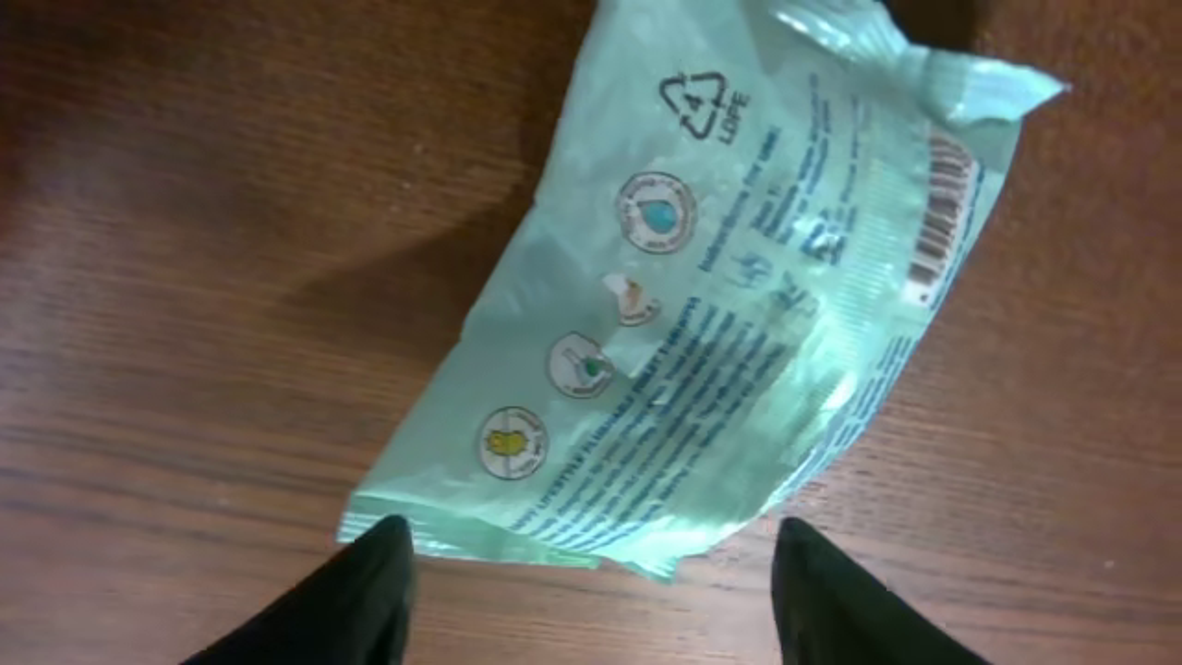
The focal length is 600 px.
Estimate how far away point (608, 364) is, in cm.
10.3
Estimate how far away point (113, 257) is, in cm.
12.0
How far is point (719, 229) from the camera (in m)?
0.10
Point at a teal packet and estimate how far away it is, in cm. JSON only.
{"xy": [704, 311], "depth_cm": 10.0}
